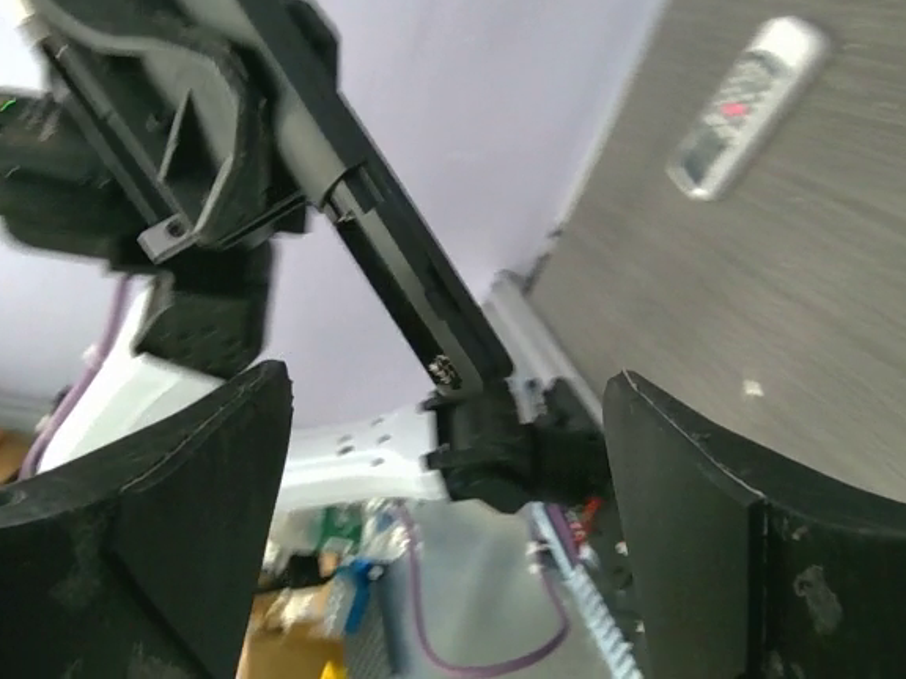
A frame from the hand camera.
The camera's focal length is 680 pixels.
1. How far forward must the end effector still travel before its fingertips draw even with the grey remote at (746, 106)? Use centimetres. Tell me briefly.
33.2cm ahead.
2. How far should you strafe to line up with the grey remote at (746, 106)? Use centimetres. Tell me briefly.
Should be 20.5cm right.
